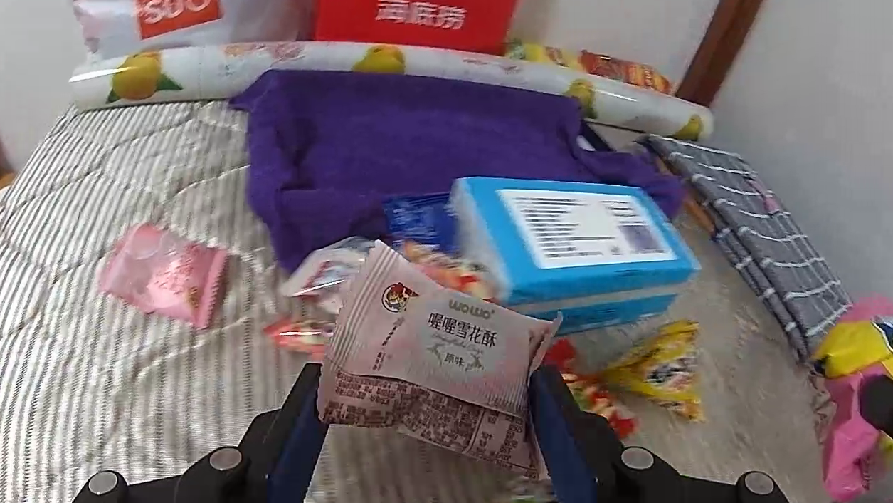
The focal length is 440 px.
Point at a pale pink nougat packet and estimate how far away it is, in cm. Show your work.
Position in the image: (427, 360)
Edge pixels: (336, 328), (527, 377)
Apparent size = √((527 - 336)² + (377 - 328)²) = 197 px
Physical size ≈ 5.4 cm
Depth = focal length · physical size / apparent size = 440 · 5.4 / 197 = 12.1 cm
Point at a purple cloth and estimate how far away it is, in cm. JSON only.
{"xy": [336, 144], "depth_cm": 35.5}
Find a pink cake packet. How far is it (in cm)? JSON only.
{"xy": [166, 273], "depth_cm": 21.1}
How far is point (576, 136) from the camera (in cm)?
44.4
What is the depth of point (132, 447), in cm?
15.9
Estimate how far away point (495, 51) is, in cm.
48.3
